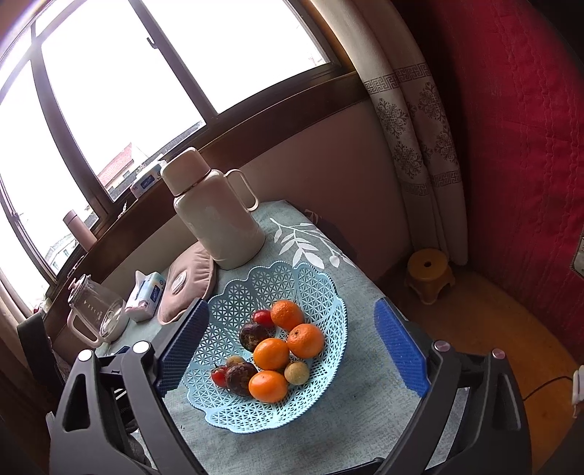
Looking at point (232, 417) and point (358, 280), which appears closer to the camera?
point (232, 417)

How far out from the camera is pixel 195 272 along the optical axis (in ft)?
1.389

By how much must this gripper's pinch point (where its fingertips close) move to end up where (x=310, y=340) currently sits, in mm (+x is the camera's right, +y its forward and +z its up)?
(20, 83, -66)

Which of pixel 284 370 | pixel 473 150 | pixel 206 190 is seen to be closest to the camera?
pixel 284 370

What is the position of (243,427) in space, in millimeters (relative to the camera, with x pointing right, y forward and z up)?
(-42, 149, -172)

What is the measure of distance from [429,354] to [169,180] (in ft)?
1.426

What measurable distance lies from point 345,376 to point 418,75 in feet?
2.672

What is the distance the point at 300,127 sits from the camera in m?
0.644

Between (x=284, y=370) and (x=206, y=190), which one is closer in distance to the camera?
(x=284, y=370)

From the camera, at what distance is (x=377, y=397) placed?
0.156 meters

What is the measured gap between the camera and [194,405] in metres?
0.177

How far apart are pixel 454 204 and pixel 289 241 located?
705 mm

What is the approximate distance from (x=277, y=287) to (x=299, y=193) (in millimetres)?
483

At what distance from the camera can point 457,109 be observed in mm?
509

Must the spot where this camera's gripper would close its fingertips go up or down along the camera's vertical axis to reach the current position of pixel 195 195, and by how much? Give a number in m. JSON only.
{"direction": "up", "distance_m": 0.116}

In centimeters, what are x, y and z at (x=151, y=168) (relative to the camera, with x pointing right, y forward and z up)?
(-40.7, 54.9, 20.9)

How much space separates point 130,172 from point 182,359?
0.841m

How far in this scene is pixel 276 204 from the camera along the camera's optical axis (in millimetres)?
582

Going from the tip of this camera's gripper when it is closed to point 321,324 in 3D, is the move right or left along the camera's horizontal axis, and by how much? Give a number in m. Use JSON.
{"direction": "right", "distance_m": 0.036}

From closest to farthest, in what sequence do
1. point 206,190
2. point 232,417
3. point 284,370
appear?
point 232,417 → point 284,370 → point 206,190

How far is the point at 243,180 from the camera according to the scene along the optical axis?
450 mm

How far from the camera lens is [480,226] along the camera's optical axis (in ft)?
2.196

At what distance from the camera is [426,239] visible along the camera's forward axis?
86.7 cm

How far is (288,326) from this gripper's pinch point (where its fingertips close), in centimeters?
13.9

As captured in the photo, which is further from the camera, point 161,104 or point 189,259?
point 161,104

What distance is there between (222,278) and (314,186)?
1.502 ft

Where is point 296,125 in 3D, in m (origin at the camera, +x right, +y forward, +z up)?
(0.022, 0.637, 0.356)
